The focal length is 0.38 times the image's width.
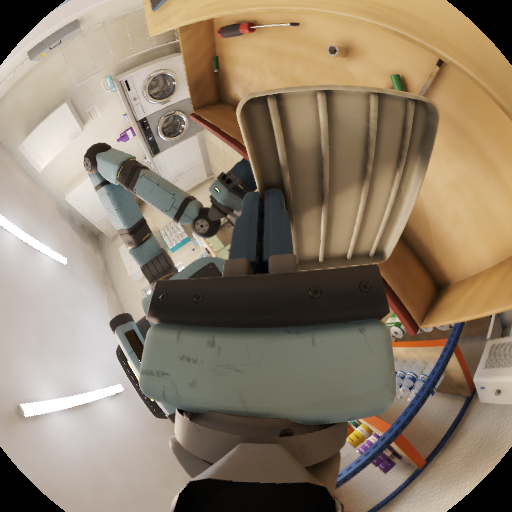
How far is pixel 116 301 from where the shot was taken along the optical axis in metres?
2.40

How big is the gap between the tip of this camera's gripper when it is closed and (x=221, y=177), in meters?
0.31

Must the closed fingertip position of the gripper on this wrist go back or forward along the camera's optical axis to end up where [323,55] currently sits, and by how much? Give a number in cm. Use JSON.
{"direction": "forward", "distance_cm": 3.3}

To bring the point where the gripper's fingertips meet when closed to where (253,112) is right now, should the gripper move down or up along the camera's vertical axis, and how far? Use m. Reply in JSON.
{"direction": "up", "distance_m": 0.041}

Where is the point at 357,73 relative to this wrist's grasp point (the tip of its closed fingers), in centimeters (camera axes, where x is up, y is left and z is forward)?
(22.1, -13.1, 2.3)

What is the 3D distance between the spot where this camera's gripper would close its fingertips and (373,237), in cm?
9.8

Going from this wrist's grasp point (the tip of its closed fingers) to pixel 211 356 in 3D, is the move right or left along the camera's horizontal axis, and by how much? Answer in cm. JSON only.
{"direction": "left", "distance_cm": 2.3}

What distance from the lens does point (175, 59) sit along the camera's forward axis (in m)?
1.19

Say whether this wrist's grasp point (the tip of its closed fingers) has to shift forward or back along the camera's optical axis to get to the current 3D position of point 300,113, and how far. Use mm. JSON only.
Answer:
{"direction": "back", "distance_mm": 53}

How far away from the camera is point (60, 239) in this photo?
1.61 m

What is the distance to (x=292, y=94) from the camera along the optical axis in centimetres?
6.7

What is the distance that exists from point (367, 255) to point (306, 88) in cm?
15.7

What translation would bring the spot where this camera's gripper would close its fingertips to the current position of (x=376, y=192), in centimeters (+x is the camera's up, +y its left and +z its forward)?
(1.4, -7.5, -1.8)

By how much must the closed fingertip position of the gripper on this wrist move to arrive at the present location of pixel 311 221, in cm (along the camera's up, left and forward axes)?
(-0.4, -3.3, 1.0)

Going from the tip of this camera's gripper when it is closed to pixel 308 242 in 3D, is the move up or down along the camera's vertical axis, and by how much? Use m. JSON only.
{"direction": "down", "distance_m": 0.018}

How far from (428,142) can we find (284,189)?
3.93 inches

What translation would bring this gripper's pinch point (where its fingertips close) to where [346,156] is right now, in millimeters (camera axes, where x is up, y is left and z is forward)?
(28, -44, -36)

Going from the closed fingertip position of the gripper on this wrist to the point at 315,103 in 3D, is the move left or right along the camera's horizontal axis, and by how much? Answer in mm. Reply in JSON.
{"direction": "right", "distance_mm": 21}

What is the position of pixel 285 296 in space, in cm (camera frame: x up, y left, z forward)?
(-1.4, -1.0, 6.3)

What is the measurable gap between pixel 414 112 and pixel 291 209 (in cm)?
10.4
